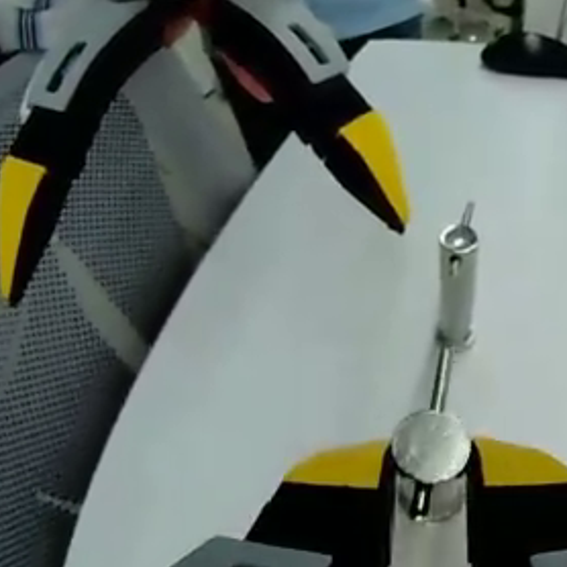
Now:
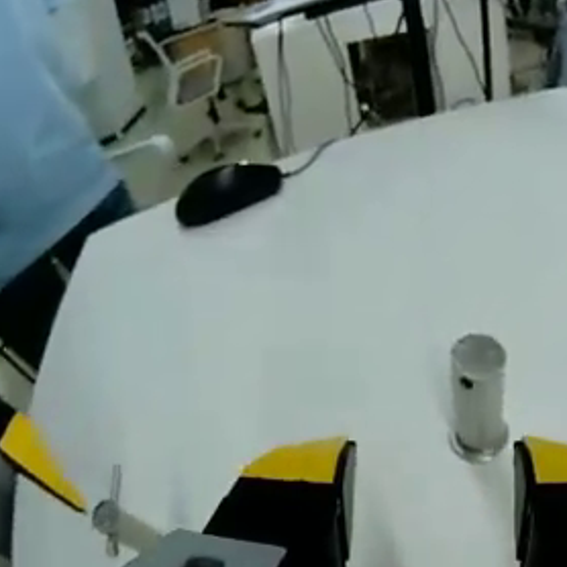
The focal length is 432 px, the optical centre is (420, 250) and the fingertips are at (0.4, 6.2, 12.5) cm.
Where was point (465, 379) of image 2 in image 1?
out of view
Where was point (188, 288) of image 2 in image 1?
[491, 118]
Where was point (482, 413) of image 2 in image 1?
out of view
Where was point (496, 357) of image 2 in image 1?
out of view
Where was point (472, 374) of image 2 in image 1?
out of view
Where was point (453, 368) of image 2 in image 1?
out of view
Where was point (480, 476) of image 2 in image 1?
out of view
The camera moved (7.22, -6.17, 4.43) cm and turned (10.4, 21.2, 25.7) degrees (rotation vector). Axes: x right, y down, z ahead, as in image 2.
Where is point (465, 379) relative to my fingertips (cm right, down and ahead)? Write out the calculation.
In image 1: out of view, so can't triangulate
Depth ≈ 14.0 cm
Right of the camera = (x − centre x) × depth ÷ focal length = (465 − 420) × 14.0 ÷ 432 = 1.5 cm
Down from the camera = (y − centre y) × depth ÷ focal length = (379 − 250) × 14.0 ÷ 432 = 4.2 cm
Offset = (right, down, depth) − fingertips = (1.5, 4.2, 14.0) − (0.4, 6.2, 12.5) = (1.1, -2.0, 1.5) cm
Between the fingers? no
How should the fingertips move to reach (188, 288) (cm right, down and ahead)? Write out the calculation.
In image 1: (491, 118)
Lens distortion: too large to triangulate
Depth ≈ 29.3 cm
Right of the camera ≈ -17.6 cm
Down from the camera ≈ 2.9 cm
Offset = (right, down, depth) − fingertips = (-17.6, 2.9, 29.3) − (0.4, 6.2, 12.5) = (-18.0, -3.3, 16.8) cm
Between the fingers? no
